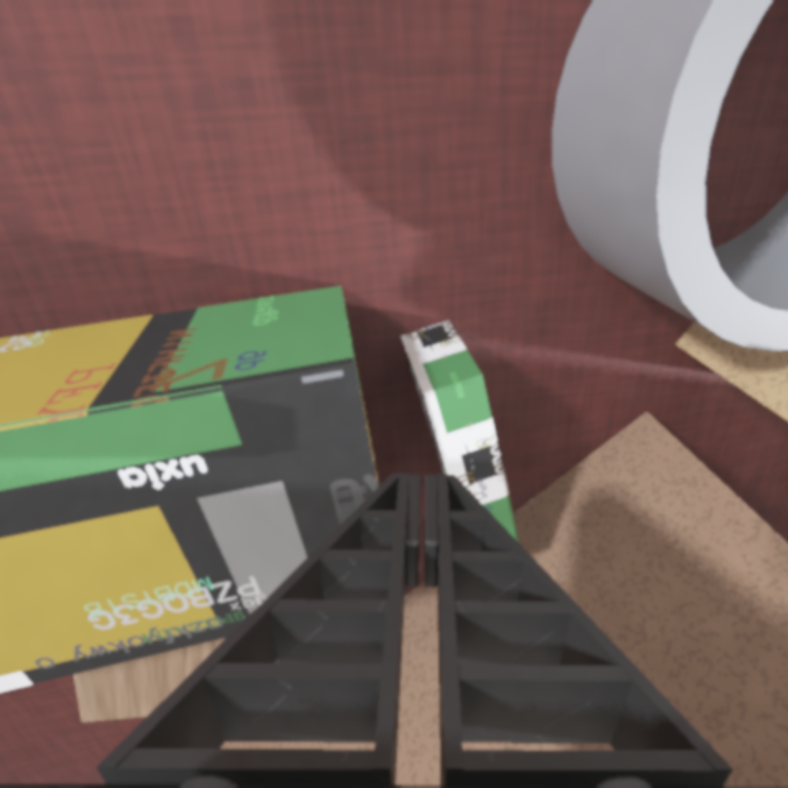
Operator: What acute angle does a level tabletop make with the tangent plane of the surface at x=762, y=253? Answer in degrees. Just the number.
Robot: 90
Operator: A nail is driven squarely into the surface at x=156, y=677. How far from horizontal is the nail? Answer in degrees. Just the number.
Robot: 90
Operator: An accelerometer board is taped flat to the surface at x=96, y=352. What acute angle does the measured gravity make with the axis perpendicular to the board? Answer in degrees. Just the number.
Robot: 90
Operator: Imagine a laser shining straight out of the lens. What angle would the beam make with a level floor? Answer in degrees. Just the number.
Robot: 59
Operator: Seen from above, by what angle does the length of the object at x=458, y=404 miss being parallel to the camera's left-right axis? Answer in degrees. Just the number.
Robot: 74
